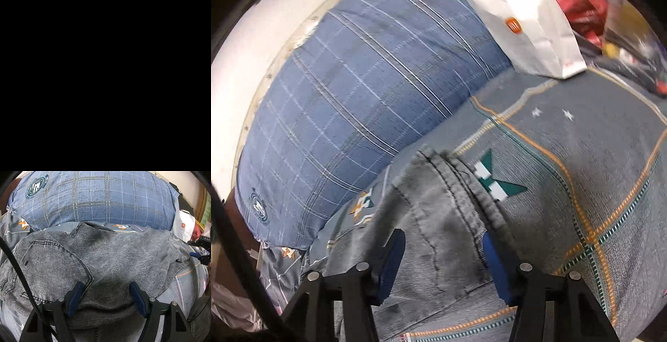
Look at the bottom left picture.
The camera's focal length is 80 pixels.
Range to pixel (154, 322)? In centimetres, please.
about 3.9cm

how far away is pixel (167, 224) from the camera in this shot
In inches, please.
about 18.9in

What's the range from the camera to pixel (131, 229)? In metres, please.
about 0.339m

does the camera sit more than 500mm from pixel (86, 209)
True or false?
false

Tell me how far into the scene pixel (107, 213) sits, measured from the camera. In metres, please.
about 0.390m

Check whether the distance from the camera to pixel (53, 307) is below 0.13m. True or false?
true

